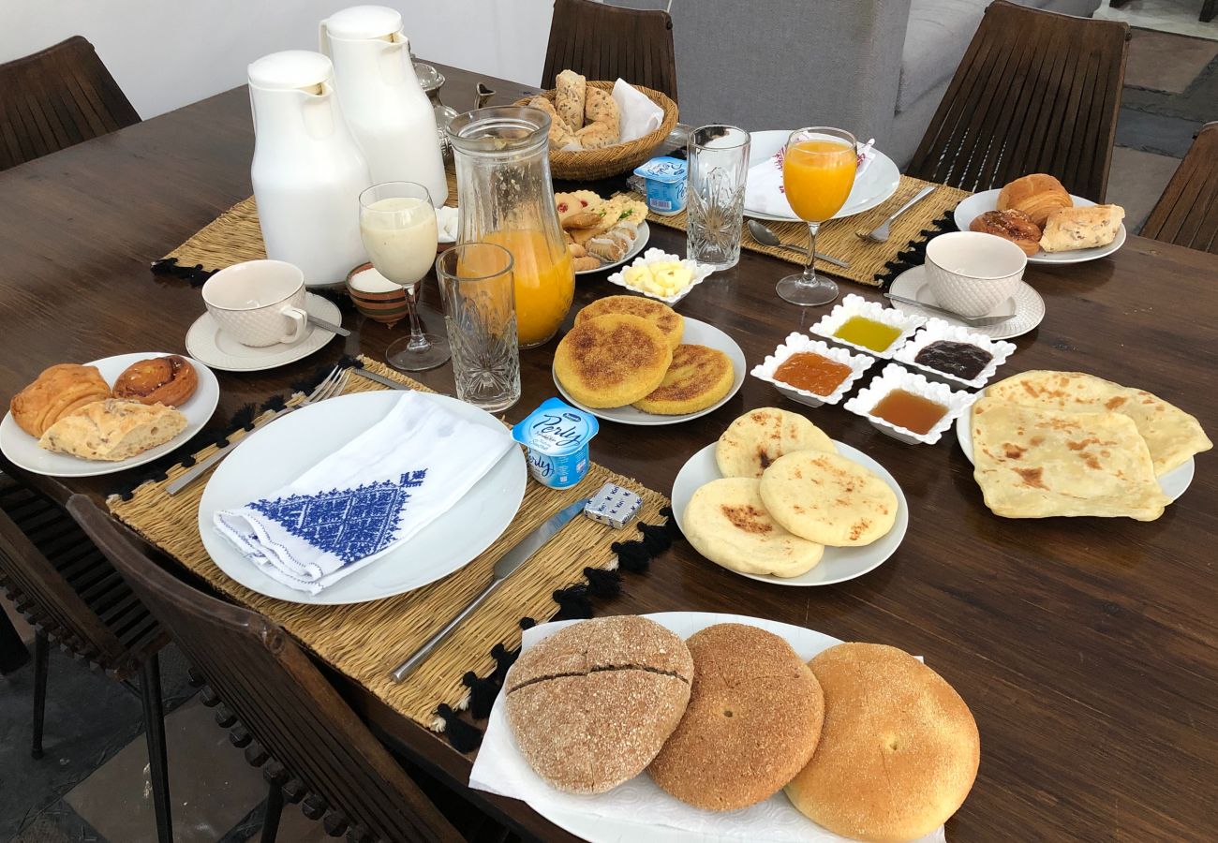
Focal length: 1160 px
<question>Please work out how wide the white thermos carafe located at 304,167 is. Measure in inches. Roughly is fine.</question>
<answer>roughly 5 in</answer>
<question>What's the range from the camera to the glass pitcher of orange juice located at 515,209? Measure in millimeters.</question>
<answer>The depth is 1154 mm.</answer>
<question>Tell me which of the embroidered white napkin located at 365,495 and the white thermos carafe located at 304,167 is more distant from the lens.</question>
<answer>the white thermos carafe</answer>
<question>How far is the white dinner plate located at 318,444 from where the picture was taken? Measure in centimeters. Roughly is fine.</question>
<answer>Looks like 107 cm.</answer>
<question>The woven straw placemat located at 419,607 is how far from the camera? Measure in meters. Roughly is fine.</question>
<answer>The camera is 0.93 m from the woven straw placemat located at 419,607.</answer>
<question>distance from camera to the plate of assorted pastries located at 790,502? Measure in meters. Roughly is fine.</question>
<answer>About 0.94 m.</answer>
